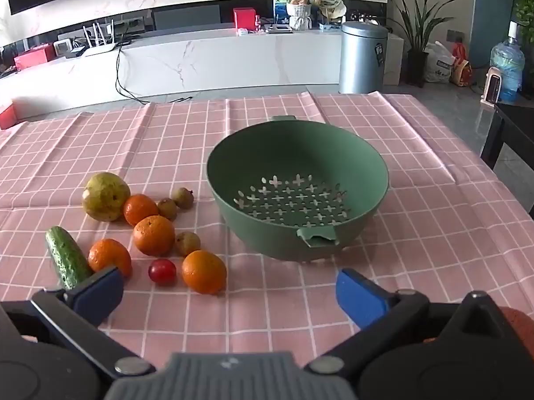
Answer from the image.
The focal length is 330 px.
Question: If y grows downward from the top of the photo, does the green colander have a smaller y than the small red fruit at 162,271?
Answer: yes

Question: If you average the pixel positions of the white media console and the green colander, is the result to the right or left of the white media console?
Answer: right

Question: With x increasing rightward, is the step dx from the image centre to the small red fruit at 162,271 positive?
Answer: no

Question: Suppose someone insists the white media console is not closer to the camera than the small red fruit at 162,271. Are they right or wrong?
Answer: right

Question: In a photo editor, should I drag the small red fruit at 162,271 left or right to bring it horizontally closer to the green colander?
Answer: right

